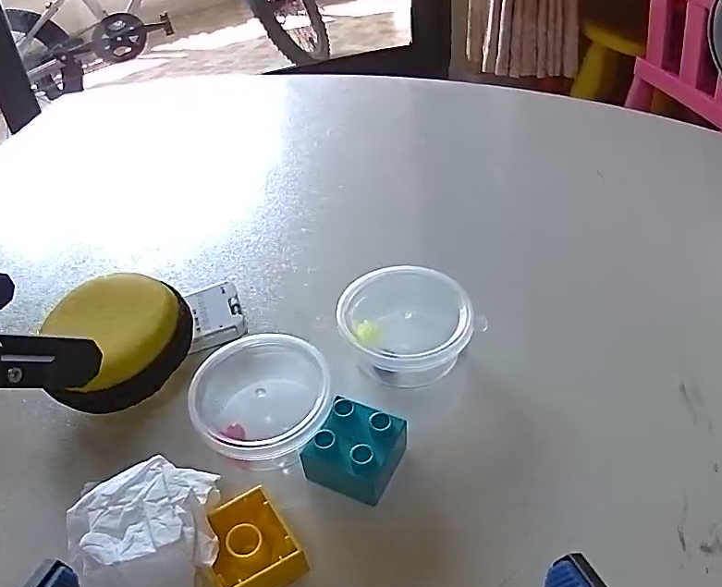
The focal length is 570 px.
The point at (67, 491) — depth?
21.9 cm
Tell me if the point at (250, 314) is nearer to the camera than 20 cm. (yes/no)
No
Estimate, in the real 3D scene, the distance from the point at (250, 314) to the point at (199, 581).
15.0 cm
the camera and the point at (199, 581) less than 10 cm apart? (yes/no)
No
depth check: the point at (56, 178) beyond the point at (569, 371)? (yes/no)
Yes
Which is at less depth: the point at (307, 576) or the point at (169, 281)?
The point at (307, 576)
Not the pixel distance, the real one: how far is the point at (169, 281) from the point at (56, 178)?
21.8 cm
